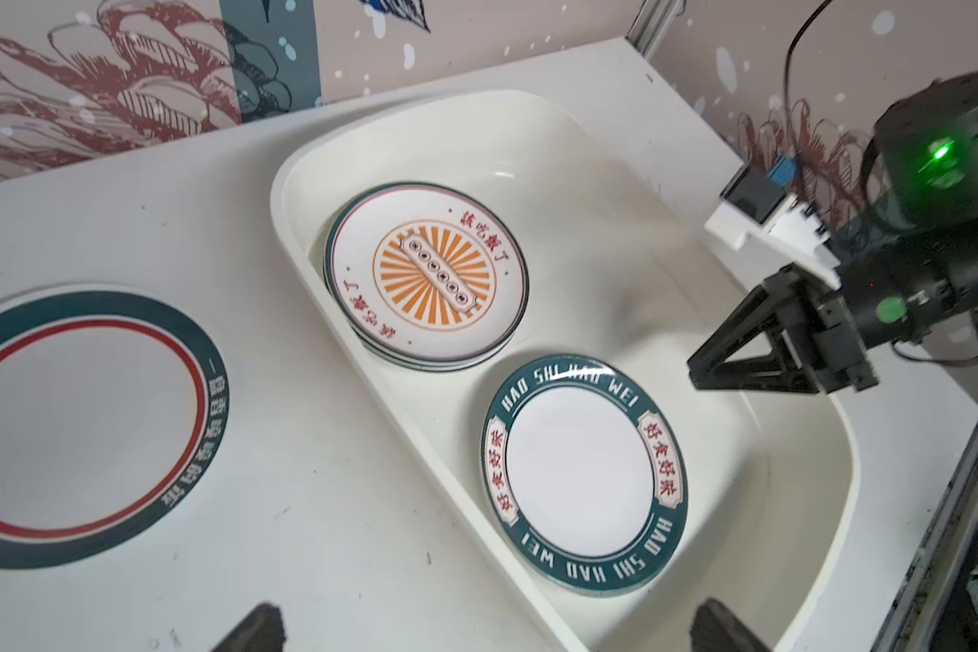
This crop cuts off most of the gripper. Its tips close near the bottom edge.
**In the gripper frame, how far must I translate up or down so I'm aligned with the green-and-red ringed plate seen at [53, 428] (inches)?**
4.0 inches down.

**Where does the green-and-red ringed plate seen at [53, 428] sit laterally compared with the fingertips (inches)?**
11.0 inches left.

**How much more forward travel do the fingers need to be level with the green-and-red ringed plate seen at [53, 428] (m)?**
~0.204 meters.

